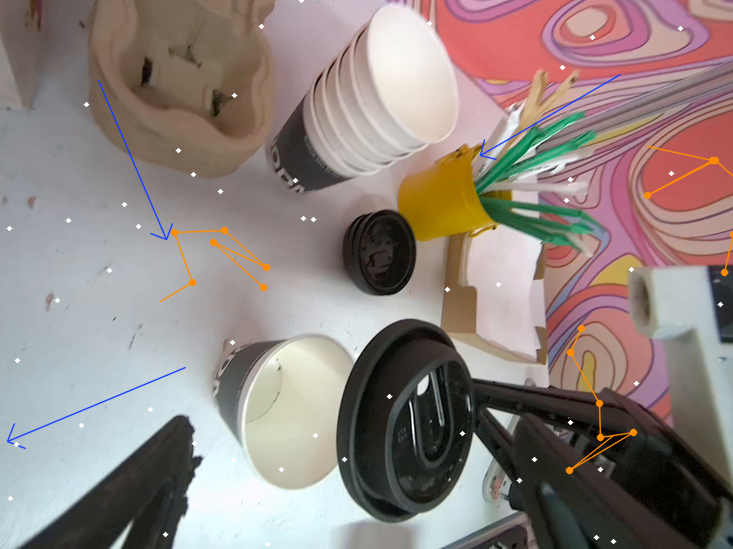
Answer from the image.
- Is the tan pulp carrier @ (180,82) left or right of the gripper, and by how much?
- 126 millimeters left.
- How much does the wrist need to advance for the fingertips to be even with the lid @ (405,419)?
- Approximately 38 millimeters.
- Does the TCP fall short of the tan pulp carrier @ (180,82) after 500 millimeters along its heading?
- No.
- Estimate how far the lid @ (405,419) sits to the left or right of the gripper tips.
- 24 millimeters right.
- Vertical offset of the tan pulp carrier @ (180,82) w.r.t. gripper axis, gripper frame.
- 82 millimeters up.
